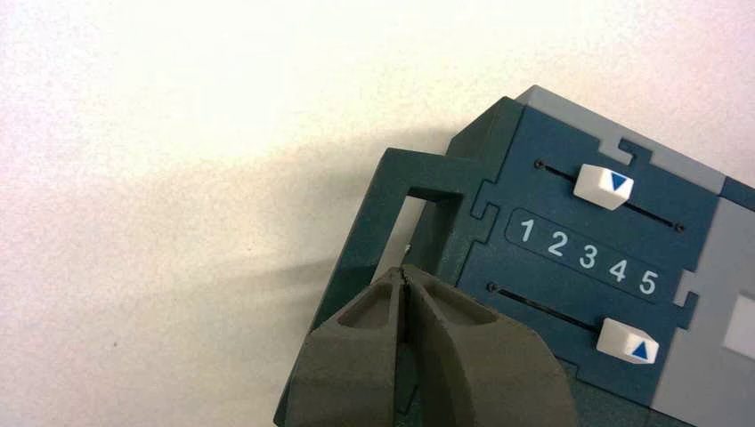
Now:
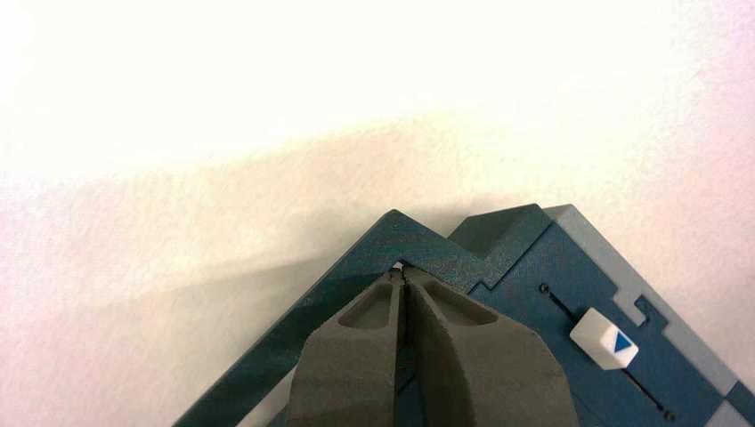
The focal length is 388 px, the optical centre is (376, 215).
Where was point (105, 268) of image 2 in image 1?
[179, 72]
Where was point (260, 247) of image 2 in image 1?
[316, 64]
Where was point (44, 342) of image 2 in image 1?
[125, 131]
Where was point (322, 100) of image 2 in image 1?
out of view
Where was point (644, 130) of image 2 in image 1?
out of view
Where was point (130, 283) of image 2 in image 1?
[200, 86]
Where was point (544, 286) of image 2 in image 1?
moved
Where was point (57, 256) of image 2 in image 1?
[137, 59]
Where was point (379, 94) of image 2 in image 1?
out of view
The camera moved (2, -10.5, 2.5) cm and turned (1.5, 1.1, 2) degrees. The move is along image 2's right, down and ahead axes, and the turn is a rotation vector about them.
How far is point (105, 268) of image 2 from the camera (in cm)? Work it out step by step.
Match in image 1: (179, 72)
Lens distortion: small
Corrected for the turn = (179, 72) rotated by (-1.5, -1.1, -2) degrees = (167, 89)
Shift in y = 89 − 268 = -179 px
Pixels from centre = 89 − 215 = -126 px
Depth = (focal length × move down − pixels from centre × move ahead) ÷ shift = (388 × (-10.5) − (-126) × 2.5) ÷ (-179) = (-4074 − (-315)) ÷ (-179) = -3759 ÷ (-179) = 21.0 cm
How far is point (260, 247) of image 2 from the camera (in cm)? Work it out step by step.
Match in image 1: (316, 64)
Lens distortion: small
Corrected for the turn = (316, 64) rotated by (-1.5, -1.1, -2) degrees = (304, 77)
Shift in y = 77 − 247 = -170 px
Pixels from centre = 77 − 215 = -138 px
Depth = (focal length × move down − pixels from centre × move ahead) ÷ shift = (388 × (-10.5) − (-138) × 2.5) ÷ (-170) = (-4074 − (-345)) ÷ (-170) = -3729 ÷ (-170) = 21.9 cm
